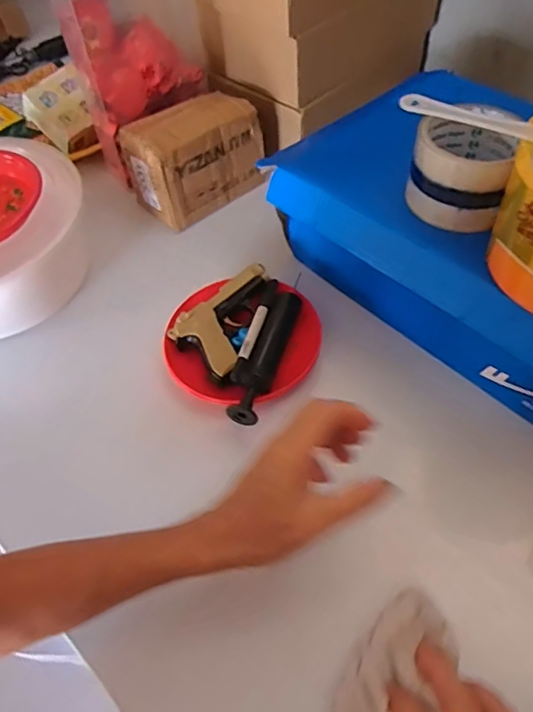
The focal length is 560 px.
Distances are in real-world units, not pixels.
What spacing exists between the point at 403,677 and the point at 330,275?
0.370 meters

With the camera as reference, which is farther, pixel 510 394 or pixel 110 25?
pixel 110 25

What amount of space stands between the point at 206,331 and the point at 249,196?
25.4 centimetres

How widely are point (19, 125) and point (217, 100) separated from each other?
289 mm

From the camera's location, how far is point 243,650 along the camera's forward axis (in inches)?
16.66

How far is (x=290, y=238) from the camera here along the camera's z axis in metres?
0.605

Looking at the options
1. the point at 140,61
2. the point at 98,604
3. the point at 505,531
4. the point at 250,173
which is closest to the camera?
the point at 98,604

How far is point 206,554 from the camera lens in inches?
13.46

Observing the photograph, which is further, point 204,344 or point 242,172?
point 242,172

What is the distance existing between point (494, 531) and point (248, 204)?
46.2 cm

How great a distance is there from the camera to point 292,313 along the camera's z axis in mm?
537

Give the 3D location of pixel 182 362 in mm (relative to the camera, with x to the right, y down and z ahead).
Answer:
(-79, 6, 526)

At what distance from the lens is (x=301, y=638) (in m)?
0.432

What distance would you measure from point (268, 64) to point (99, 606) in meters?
0.584

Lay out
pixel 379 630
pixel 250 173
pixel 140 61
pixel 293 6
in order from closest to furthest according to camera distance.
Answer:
pixel 379 630
pixel 293 6
pixel 140 61
pixel 250 173

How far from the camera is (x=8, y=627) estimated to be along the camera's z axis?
0.330 meters

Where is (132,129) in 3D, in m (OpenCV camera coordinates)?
(-0.150, -0.255, 0.630)

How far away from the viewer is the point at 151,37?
636mm

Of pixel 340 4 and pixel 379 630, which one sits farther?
pixel 340 4

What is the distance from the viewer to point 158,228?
0.674 m

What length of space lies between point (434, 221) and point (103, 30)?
0.432 m

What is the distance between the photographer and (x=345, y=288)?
1.915 feet

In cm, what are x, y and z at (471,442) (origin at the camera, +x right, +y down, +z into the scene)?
(18.1, 7.7, 49.6)
